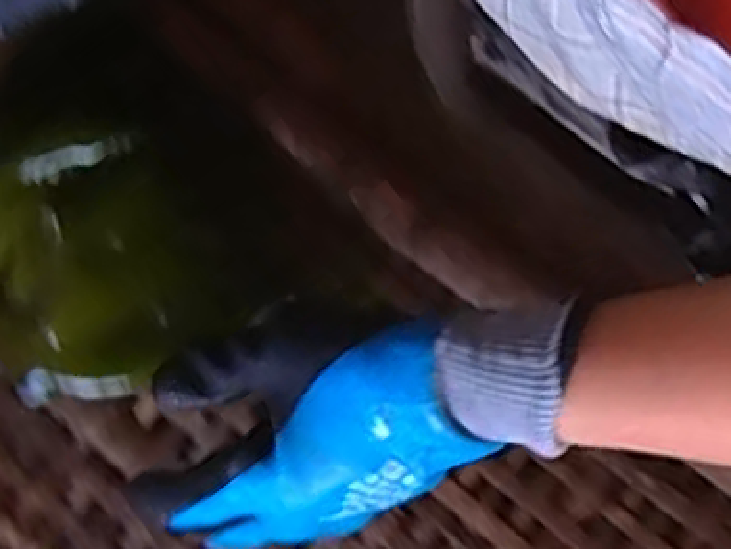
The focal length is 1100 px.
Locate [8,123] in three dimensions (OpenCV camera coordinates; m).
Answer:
(-0.175, -0.074, 0.531)

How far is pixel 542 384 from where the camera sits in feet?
1.241

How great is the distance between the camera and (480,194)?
57.6cm

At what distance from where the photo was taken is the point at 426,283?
555 millimetres

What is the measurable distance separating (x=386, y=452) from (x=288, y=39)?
0.266m

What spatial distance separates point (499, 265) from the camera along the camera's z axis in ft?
1.805

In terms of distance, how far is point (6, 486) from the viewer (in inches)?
21.03

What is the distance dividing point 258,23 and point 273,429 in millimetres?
262

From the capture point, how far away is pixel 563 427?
386mm

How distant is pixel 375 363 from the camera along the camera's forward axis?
40.1 cm

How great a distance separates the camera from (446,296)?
553 millimetres

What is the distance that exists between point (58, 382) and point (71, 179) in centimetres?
10.3

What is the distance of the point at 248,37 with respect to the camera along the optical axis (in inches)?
22.94

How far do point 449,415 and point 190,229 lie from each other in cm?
18.6

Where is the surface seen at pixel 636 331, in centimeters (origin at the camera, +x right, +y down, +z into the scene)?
(9.1, 1.8, 37.3)

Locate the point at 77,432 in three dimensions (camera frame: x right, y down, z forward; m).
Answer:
(-0.138, 0.075, 0.535)

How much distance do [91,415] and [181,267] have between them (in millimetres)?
83
